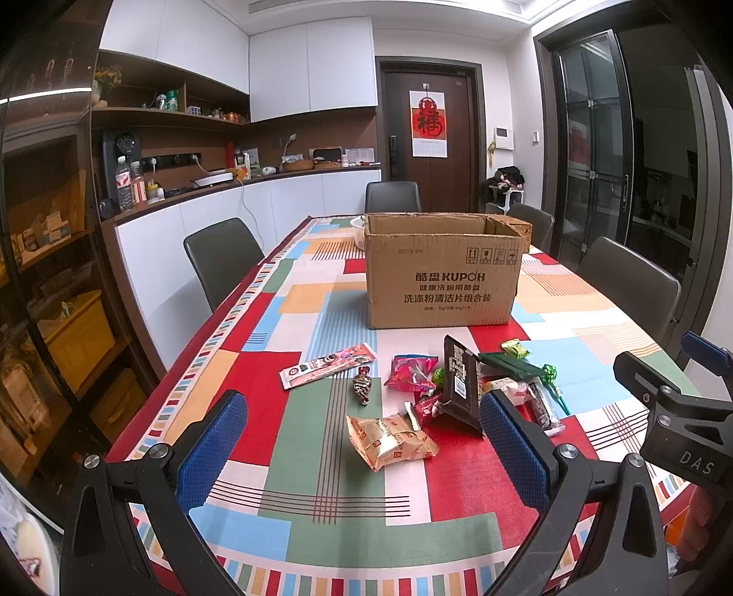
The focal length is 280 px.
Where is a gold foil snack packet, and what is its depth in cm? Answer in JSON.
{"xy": [383, 441], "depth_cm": 21.3}
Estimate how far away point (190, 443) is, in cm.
6.9
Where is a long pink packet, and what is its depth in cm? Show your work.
Pixel: (309, 371)
Opposite edges: (281, 380), (372, 349)
Size in pixels = √((372 − 281)² + (380 − 349)²) = 96 px
Actual size ≈ 12.5 cm
Distance = focal length × actual size / size in pixels = 280 × 12.5 / 96 = 36.5 cm
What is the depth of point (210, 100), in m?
1.46
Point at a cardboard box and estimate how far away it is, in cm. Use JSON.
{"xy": [436, 270], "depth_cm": 37.7}
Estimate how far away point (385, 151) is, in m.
2.18
